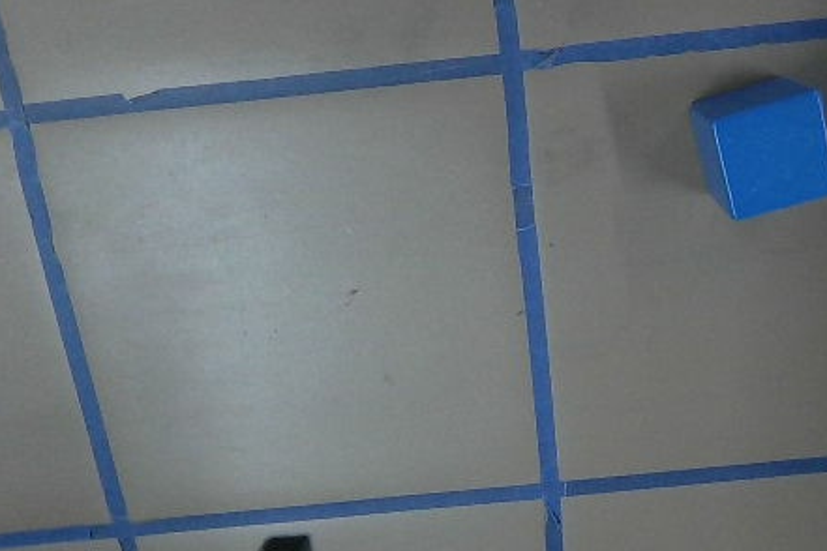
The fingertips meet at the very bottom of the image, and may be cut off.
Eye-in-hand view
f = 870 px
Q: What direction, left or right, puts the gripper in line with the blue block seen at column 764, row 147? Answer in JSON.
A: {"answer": "right"}
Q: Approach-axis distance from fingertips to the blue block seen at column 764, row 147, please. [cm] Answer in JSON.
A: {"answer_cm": 23.3}
